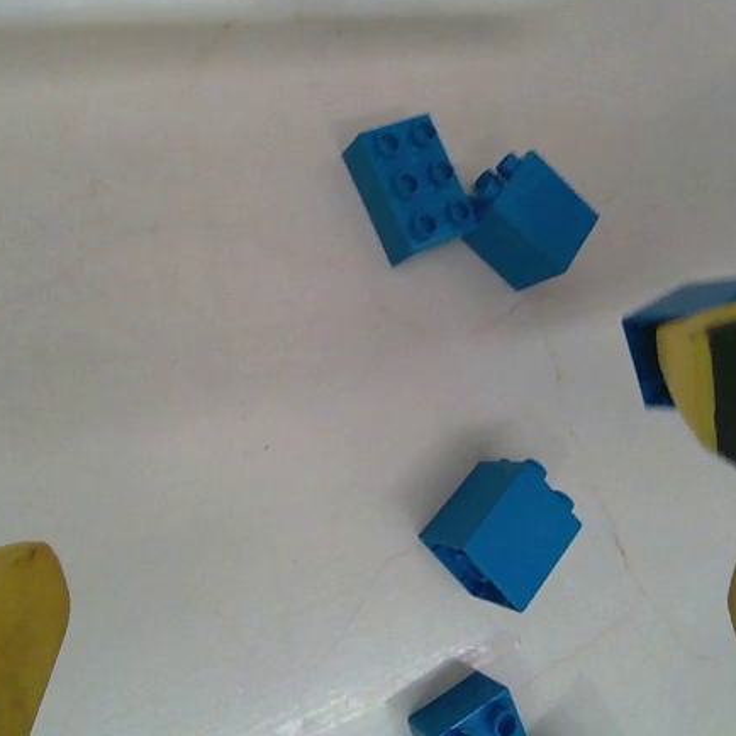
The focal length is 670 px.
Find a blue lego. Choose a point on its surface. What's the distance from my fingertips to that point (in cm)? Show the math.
Where the fingertips would meet: at (396, 576), depth ~ 9.4 cm
Blue lego: at (504, 531), depth ~ 21.9 cm
Forward = object depth - fingertip depth = 21.9 - 9.4 = 12.5 cm
Right of the fingertips ~ 3.8 cm
Down from the fingertips ~ 3.2 cm
Straight-line distance = sqrt(forward**2 + right**2 + down**2) = sqrt(12.5**2 + 3.8**2 + 3.2**2) = 13.5 cm
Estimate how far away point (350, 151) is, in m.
0.25
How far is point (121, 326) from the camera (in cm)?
21.2
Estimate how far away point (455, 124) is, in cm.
27.9
